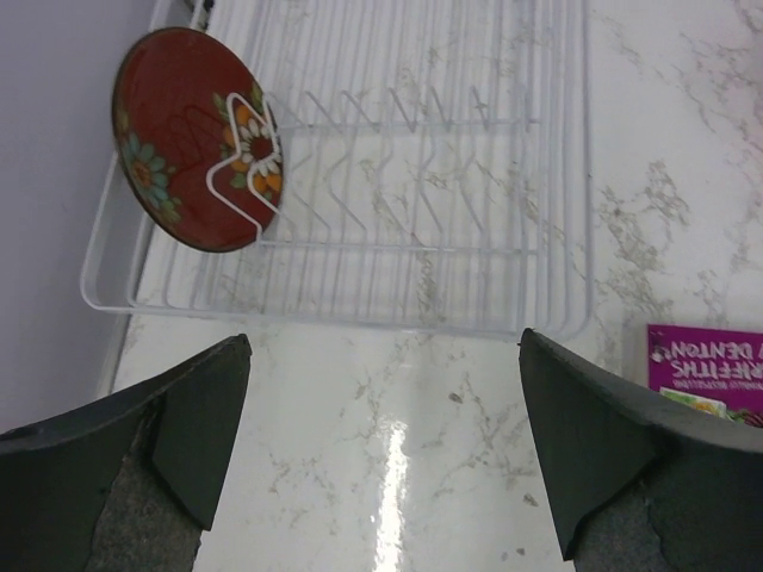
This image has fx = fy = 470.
Give the coordinates of the purple book relative to where the fingertips meet when the gripper is closed, in cm, camera axes x right, y down, z forward. Answer: (21.2, 3.3, 15.0)
